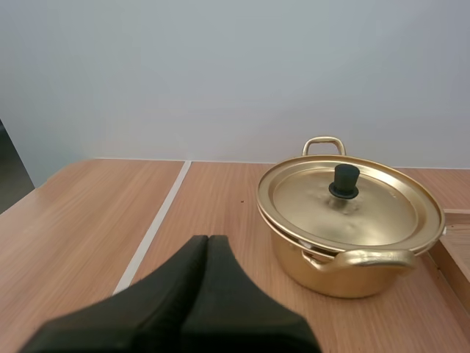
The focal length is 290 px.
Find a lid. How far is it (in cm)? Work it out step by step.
Position in the image: (341, 202)
Edge pixels: (274, 166), (428, 247)
Size in pixels = √((428 - 274)² + (247 - 166)²) = 174 px
Actual size ≈ 16.9 cm
Depth = focal length × actual size / size in pixels = 290 × 16.9 / 174 = 28.2 cm
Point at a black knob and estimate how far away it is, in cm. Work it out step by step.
Position in the image: (343, 187)
Edge pixels: (343, 198), (345, 164)
Size in pixels = √((345 - 343)² + (198 - 164)²) = 34 px
Actual size ≈ 3.3 cm
Depth = focal length × actual size / size in pixels = 290 × 3.3 / 34 = 28.1 cm
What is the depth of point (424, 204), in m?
0.265
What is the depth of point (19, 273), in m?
0.291
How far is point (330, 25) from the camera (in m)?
0.386
